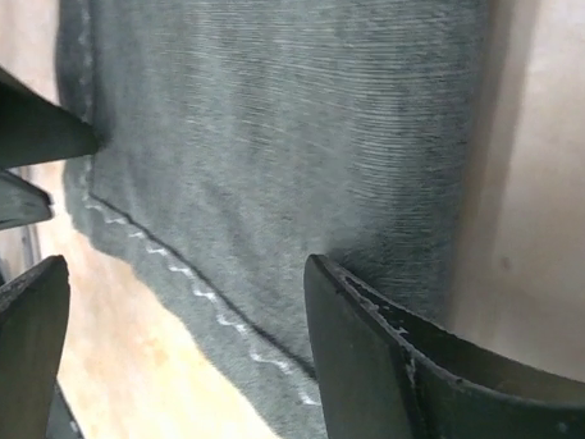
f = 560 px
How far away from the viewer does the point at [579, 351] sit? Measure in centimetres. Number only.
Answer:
12.0
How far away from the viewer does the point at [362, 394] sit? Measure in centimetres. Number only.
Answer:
10.3
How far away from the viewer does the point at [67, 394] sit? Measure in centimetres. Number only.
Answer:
44.7
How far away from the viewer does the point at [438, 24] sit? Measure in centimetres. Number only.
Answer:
12.4
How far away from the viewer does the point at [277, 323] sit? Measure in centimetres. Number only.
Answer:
18.7
